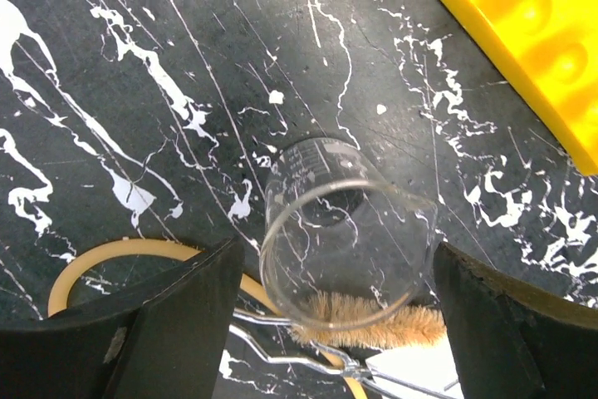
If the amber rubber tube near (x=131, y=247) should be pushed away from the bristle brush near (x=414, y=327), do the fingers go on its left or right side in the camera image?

right

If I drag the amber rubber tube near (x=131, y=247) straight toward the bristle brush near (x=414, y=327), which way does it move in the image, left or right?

right

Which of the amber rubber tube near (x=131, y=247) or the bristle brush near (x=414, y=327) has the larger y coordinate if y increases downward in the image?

the bristle brush

